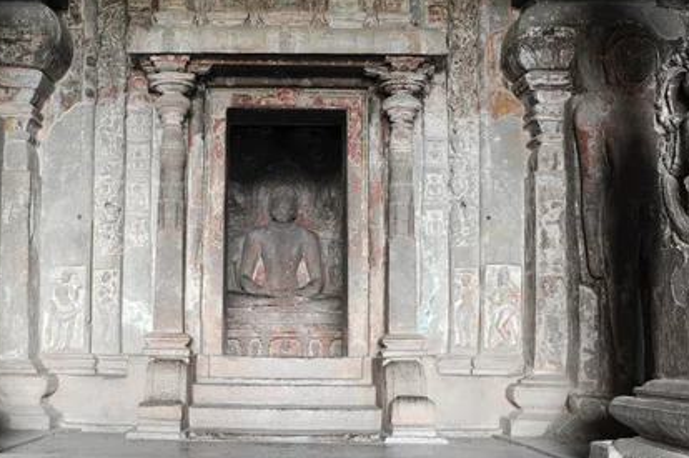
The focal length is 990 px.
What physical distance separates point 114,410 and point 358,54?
3211 mm

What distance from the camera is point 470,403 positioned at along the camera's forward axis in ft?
24.4

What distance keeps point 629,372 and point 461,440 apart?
129 cm

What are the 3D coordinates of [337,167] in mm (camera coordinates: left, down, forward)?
(78, -620, 9989)

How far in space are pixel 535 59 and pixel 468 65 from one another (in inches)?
23.8

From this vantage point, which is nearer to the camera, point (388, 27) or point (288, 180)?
point (388, 27)

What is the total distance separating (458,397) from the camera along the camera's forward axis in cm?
746

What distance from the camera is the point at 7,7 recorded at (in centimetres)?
730

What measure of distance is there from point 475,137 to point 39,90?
336 centimetres

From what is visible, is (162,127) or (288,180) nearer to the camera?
(162,127)

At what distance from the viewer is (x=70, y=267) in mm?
7472

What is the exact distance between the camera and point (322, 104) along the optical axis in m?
7.86

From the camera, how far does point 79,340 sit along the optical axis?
740 cm

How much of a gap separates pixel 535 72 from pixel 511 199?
97 cm

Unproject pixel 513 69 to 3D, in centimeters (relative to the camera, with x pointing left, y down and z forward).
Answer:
(-128, -121, 764)

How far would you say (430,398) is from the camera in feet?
23.5

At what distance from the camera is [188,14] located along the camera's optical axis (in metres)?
7.64

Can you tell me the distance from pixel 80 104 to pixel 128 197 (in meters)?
0.83

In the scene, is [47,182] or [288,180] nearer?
[47,182]

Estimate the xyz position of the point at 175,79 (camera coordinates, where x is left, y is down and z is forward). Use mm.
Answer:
(1249, -1108, 7278)

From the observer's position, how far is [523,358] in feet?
24.7
